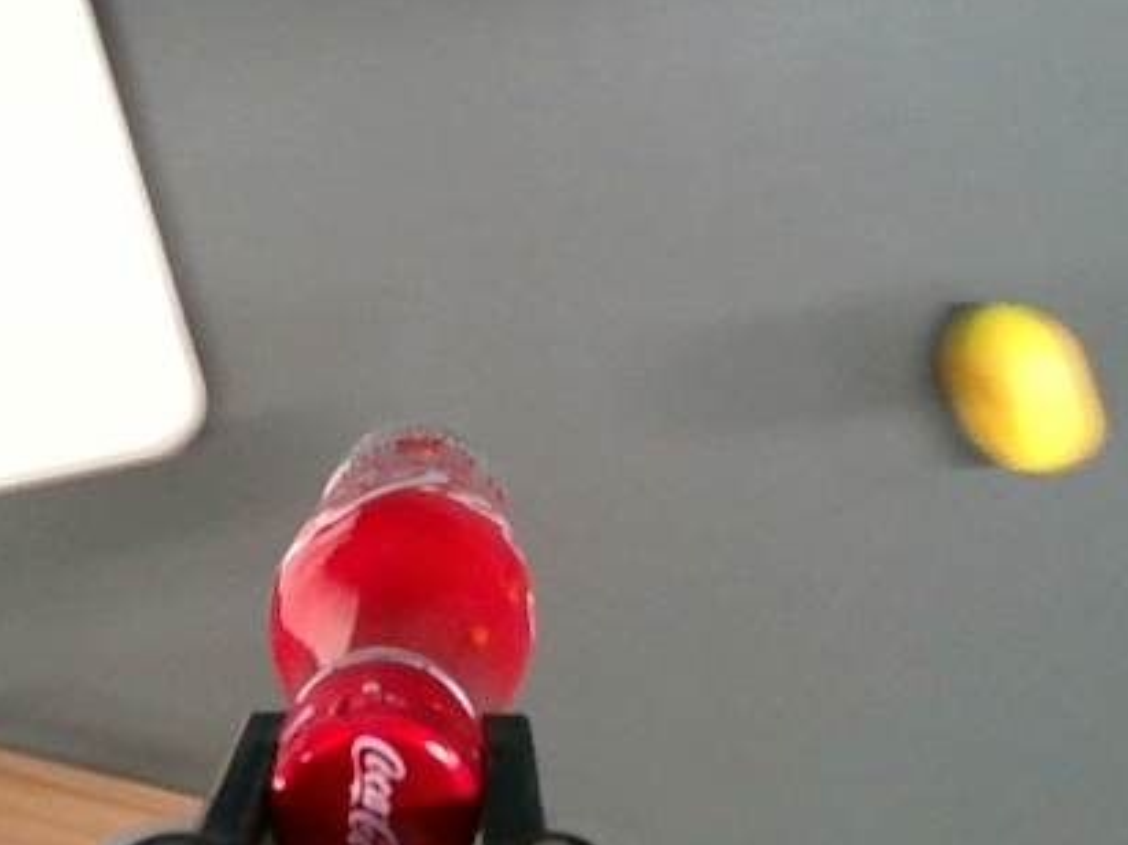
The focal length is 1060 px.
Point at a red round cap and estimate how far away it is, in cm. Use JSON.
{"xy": [374, 796], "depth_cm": 12.8}
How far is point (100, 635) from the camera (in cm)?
55.0
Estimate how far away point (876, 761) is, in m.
0.60
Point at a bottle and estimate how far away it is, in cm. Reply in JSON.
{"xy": [404, 604], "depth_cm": 17.3}
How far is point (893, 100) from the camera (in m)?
0.47
